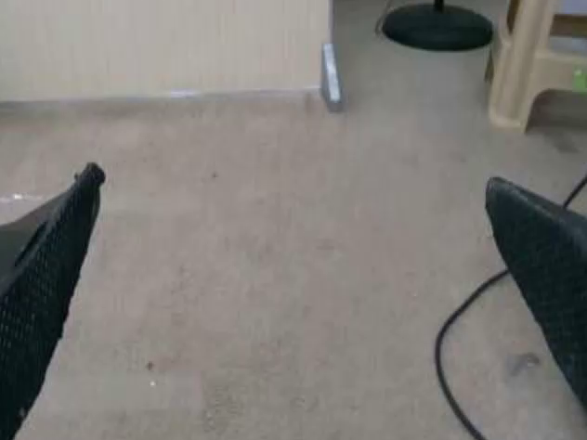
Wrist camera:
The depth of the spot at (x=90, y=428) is 55cm.
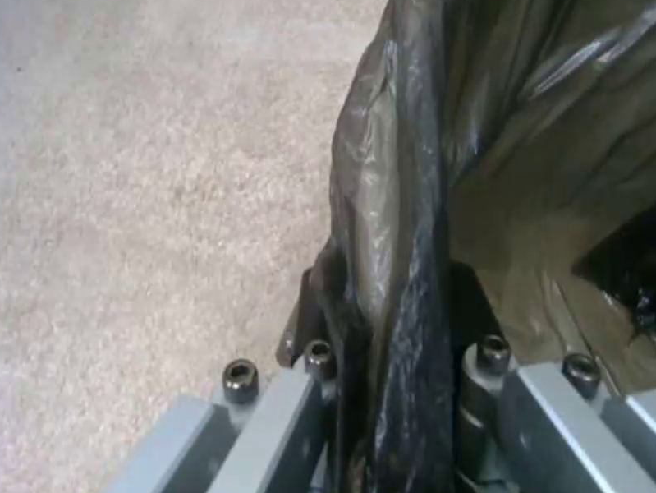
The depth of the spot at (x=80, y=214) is 36cm.
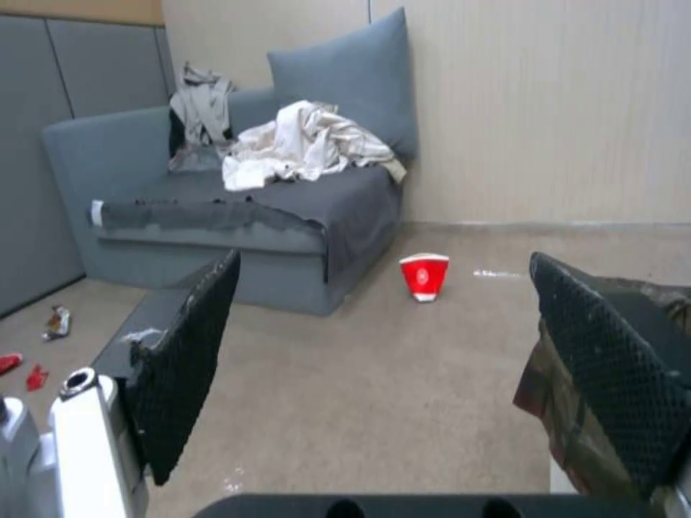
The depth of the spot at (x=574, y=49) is 128cm.
